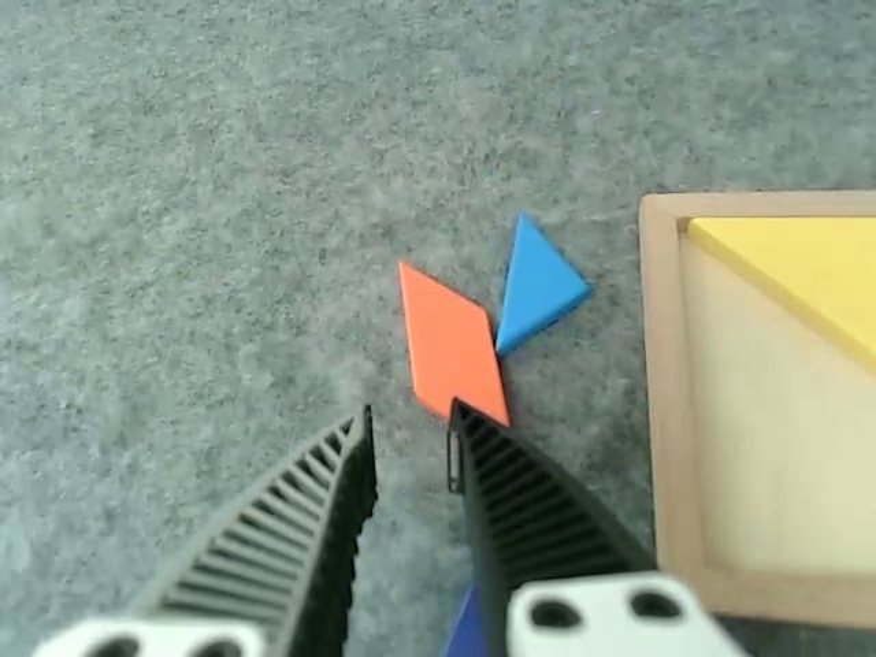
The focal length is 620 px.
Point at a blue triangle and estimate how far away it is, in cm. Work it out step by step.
Location: (542, 286)
Edges: (507, 284), (584, 298)
Apparent span = √((584 - 507)² + (298 - 284)²) = 78 px
Real span ≈ 2.3 cm
Depth = focal length · real span / apparent span = 620 · 2.3 / 78 = 18.3 cm
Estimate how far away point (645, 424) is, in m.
0.173
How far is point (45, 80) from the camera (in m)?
0.276
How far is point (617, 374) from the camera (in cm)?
18.0
